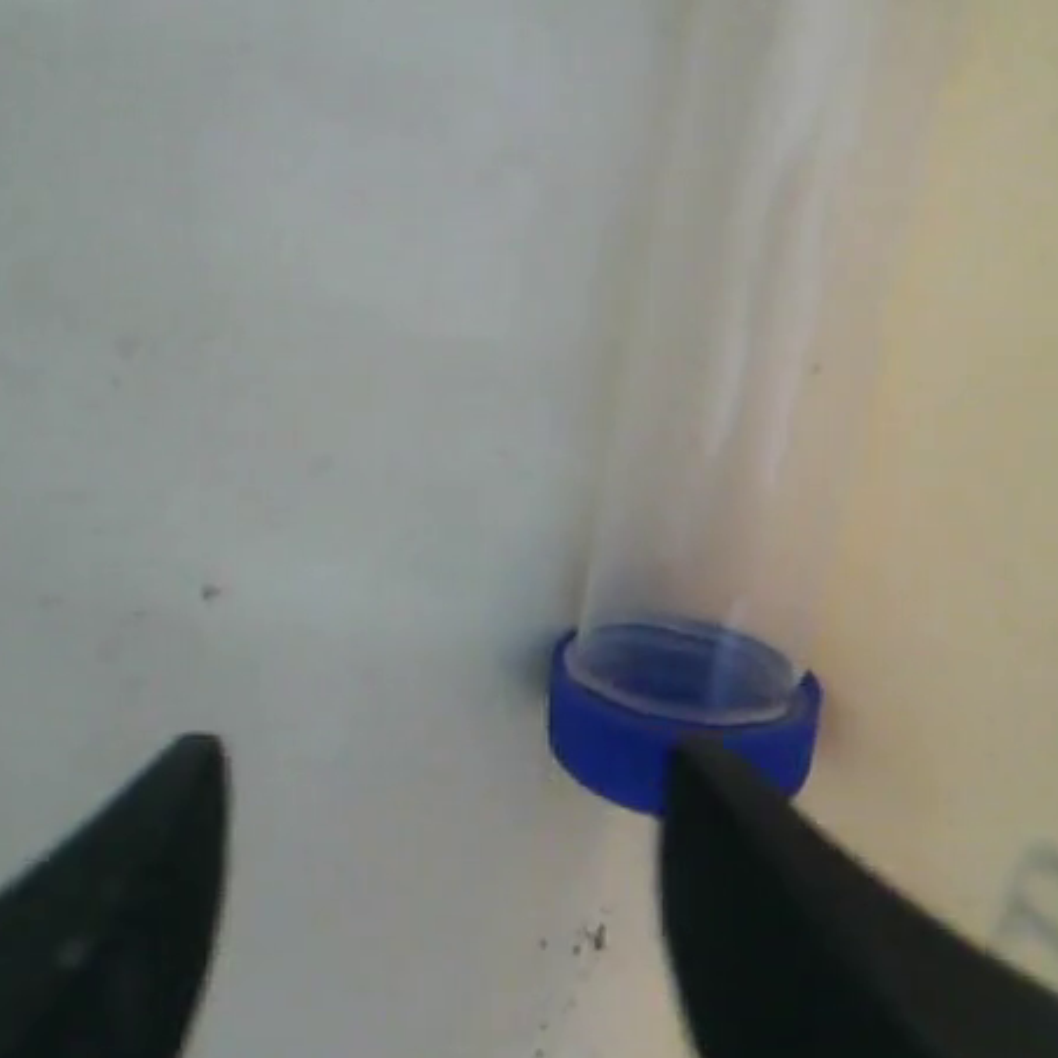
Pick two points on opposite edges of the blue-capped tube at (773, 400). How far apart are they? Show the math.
Physical size ≈ 3.1 cm
Edges: (622, 371), (858, 417)
Size in the image = sqrt((858 - 622)^2 + (417 - 371)^2) = 240 px
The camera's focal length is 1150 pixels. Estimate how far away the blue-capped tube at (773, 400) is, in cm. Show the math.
Depth = focal length * physical size / size in the image = 1150 * 3.1 / 240 = 14.9 cm
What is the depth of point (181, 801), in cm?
9.8
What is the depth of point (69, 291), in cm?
13.2
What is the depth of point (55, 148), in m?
0.126
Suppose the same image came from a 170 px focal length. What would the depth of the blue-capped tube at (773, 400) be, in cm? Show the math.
Depth = focal length * physical size / size in the image = 170 * 3.1 / 240 = 2.2 cm
